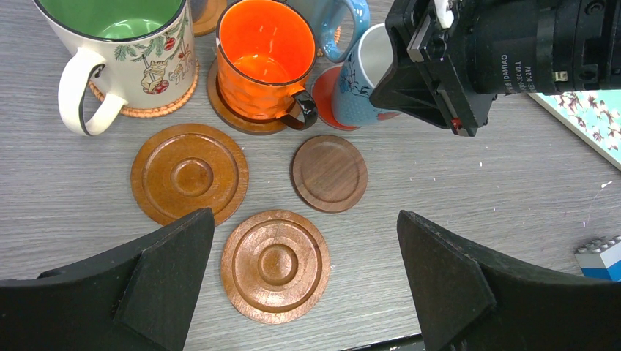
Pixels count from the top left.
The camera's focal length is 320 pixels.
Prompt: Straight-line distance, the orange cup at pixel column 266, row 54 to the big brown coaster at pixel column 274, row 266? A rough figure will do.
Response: ~225mm

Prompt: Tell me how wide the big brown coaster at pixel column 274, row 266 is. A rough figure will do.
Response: ~106mm

